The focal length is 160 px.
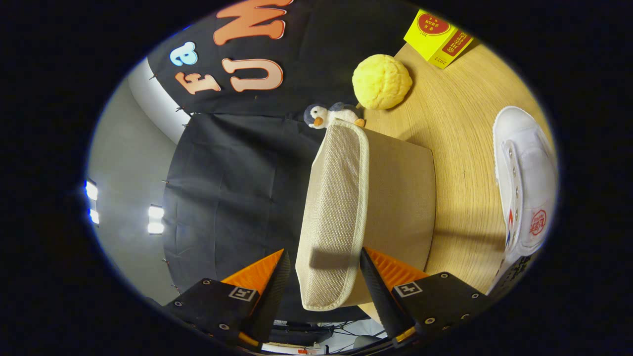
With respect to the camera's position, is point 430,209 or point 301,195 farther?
point 301,195

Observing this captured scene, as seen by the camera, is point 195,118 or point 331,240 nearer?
point 331,240

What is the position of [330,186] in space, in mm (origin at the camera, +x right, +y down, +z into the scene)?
(8, 2, 143)

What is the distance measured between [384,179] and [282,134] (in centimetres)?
99.5

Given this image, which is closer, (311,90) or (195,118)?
(311,90)

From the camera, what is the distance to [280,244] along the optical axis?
0.967 m

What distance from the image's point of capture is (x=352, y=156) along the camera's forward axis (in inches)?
5.90

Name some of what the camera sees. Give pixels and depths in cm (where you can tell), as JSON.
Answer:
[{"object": "beige fabric storage box", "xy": [401, 198], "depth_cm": 18.3}, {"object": "white canvas shoe", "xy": [524, 183]}, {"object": "yellow spongy ball", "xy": [381, 81], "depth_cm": 24.4}, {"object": "small penguin plush", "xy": [329, 116], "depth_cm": 50.9}, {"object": "yellow carton", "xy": [438, 36]}, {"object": "wooden table", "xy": [460, 123]}]

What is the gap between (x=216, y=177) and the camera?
3.298 ft

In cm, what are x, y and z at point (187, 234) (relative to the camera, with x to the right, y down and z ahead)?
(-102.6, 44.2, 86.7)

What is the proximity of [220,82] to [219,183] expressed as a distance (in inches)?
30.89

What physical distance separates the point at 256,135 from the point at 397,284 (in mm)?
1199

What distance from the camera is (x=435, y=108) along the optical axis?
205mm

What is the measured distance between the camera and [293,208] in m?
1.018

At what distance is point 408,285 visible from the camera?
64mm

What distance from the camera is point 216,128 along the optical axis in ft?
3.383

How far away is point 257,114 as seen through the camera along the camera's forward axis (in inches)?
39.86

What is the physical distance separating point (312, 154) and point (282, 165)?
21.9 centimetres
